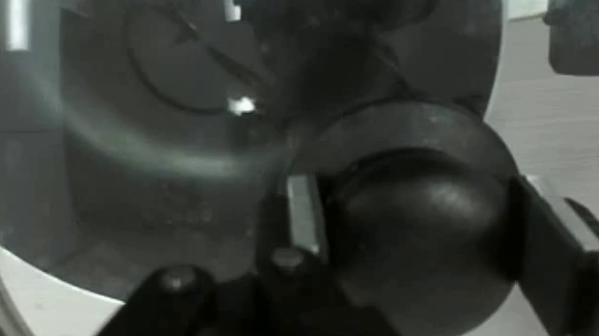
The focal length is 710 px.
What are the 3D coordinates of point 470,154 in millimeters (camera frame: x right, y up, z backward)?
(38, 3, -158)

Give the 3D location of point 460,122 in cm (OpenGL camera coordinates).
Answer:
(3.6, 1.0, -16.1)

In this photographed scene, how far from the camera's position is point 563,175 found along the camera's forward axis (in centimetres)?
40.1

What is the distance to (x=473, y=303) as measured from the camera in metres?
0.154

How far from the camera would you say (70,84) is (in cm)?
19.0

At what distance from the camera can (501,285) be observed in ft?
0.505

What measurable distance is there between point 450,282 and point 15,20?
129mm

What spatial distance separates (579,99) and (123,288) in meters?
0.273

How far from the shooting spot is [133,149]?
0.193 metres

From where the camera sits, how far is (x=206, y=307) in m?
0.113

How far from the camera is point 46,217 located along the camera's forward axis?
0.203 metres

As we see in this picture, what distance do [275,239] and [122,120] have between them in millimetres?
71

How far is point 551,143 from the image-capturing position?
0.392 m

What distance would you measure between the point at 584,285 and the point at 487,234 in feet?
0.080

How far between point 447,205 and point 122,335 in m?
0.074

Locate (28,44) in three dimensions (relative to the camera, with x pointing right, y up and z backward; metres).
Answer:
(-0.073, 0.033, -0.188)

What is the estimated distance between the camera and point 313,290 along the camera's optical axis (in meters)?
0.117

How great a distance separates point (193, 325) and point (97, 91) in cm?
10.1
